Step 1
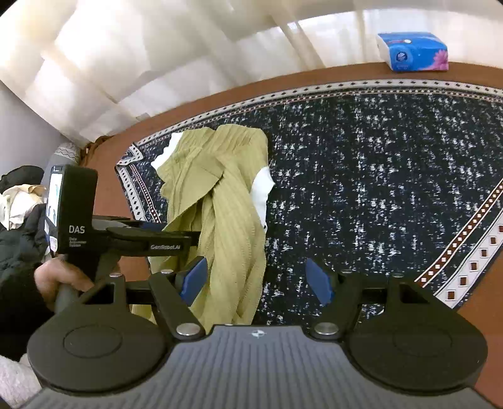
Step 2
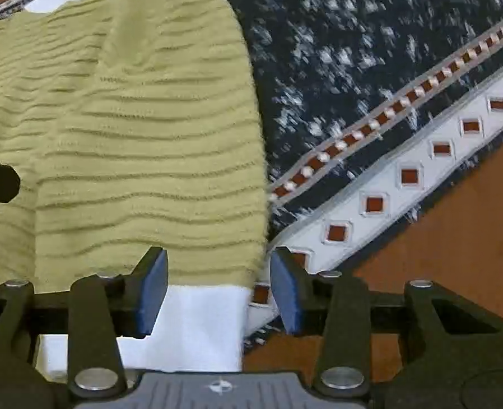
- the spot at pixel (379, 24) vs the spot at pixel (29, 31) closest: spot at pixel (379, 24)
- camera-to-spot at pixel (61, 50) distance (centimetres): 29.6
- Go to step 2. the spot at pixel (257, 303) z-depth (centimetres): 17.8
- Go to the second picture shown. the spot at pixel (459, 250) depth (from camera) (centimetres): 16.1
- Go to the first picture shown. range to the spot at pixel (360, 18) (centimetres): 31.4
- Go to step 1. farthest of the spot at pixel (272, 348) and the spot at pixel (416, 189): spot at pixel (416, 189)
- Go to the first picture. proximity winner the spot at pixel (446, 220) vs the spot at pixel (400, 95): spot at pixel (446, 220)
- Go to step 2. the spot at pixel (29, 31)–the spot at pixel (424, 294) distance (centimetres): 40.3
